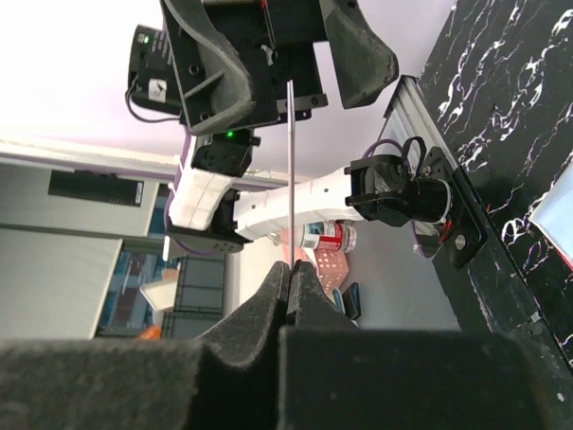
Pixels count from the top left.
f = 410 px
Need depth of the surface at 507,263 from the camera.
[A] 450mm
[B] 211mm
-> [A]
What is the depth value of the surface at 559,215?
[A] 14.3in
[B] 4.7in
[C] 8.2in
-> [A]
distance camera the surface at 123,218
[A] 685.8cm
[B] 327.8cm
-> [B]
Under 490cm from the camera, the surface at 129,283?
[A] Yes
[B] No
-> [A]
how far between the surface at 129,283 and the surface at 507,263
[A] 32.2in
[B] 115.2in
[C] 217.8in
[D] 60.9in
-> [B]
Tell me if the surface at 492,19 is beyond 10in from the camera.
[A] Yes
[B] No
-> [A]
